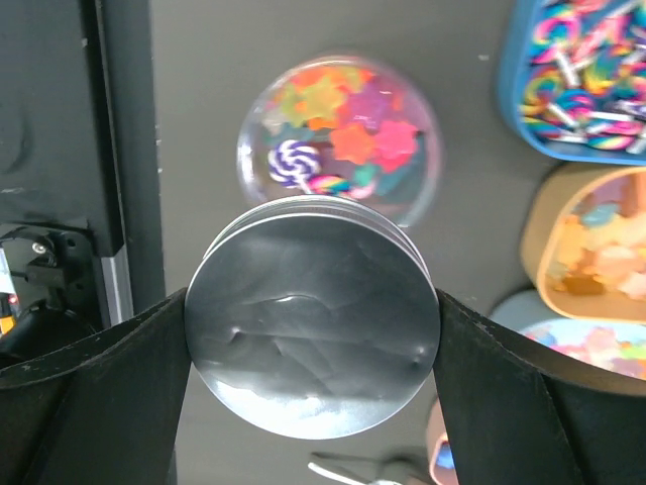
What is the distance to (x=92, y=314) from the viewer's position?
32.3 cm

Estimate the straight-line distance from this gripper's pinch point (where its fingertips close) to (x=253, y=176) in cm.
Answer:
8.4

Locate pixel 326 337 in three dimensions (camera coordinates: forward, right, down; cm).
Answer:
(12.4, 0.1, 2.9)

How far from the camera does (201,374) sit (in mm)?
132

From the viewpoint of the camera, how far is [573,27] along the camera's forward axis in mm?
195

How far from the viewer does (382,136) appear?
0.624 ft

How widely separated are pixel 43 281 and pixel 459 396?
33.2 cm

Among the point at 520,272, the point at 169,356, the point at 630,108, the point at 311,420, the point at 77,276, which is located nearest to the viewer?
the point at 169,356

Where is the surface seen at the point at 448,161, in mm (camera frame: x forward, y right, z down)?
(255, 81, -55)

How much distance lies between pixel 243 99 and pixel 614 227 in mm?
251

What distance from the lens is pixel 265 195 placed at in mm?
210

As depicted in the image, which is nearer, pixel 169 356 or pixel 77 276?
pixel 169 356

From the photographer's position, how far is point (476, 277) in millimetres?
294

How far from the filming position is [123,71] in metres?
0.249

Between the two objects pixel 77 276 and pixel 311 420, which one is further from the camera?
pixel 77 276

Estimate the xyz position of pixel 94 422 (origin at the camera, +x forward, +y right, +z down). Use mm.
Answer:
(76, -44, 34)

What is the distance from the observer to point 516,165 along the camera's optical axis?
0.828 feet

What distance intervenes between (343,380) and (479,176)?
184 mm

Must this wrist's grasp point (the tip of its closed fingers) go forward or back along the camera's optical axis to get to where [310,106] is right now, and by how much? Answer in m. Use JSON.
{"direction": "forward", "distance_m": 0.036}

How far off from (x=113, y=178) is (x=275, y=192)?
150 mm

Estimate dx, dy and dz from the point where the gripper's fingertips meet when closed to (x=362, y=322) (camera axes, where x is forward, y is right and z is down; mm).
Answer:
(-26, 16, 4)

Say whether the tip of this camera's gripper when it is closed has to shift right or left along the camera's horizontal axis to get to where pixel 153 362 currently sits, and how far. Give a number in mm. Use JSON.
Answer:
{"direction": "left", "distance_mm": 40}

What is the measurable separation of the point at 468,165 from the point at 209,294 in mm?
197

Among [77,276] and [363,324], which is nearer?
[363,324]

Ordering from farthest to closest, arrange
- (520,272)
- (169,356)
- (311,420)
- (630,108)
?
1. (520,272)
2. (630,108)
3. (311,420)
4. (169,356)

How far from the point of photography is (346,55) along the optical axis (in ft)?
0.755

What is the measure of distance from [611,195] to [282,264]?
0.745 feet
